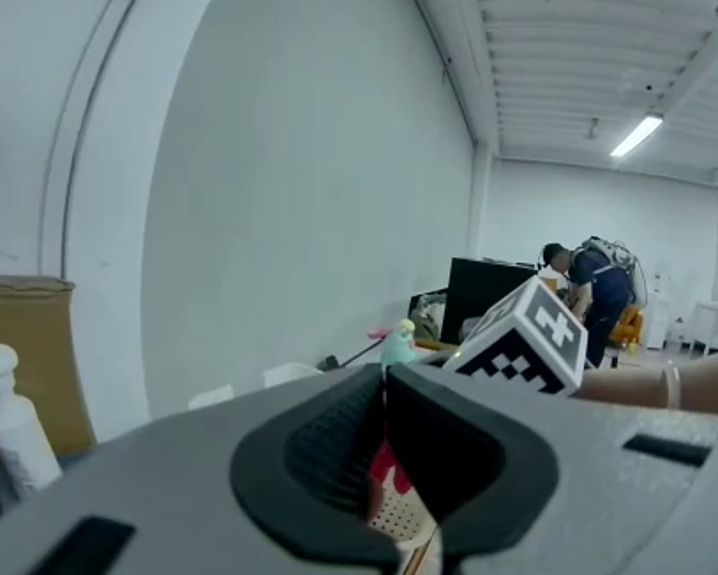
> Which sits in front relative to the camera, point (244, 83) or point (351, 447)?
Point (351, 447).
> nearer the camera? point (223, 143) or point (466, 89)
Point (223, 143).
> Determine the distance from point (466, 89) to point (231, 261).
2.934 meters.
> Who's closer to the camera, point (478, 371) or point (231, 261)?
Point (478, 371).
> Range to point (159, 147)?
0.412 meters.
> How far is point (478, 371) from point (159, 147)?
0.622 meters.
